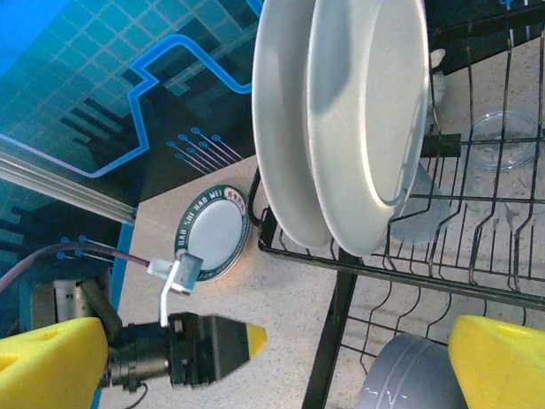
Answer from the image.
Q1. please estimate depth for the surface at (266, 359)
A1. The image puts the surface at (266, 359) at a depth of 0.536m.

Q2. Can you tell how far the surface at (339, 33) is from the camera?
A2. From where the picture was taken, the surface at (339, 33) is about 0.149m away.

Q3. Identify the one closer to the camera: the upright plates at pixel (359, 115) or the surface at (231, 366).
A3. Depth-wise, of the upright plates at pixel (359, 115) and the surface at (231, 366), the nearer is the upright plates at pixel (359, 115).

